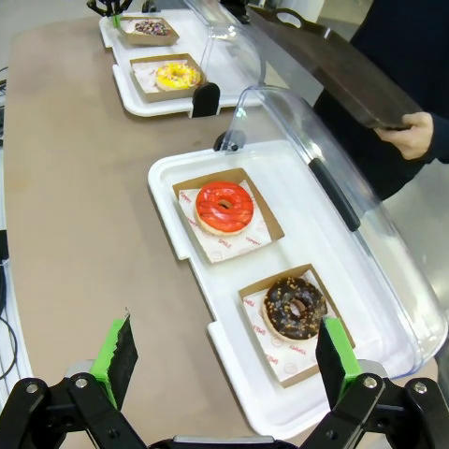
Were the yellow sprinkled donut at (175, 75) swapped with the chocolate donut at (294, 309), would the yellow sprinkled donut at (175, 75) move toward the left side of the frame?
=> no
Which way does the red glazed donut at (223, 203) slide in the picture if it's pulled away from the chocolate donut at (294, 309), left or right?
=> left
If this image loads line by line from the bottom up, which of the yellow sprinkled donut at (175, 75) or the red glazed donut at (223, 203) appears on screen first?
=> the red glazed donut
